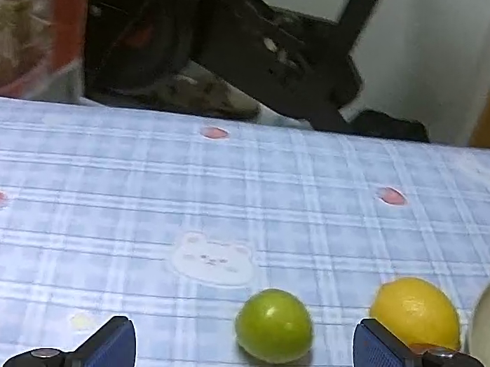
Q: Would a 10 cm slot accommodate the lime widthwise?
A: Yes
Q: Which is closer: the lime, the tabletop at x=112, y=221?
A: lime
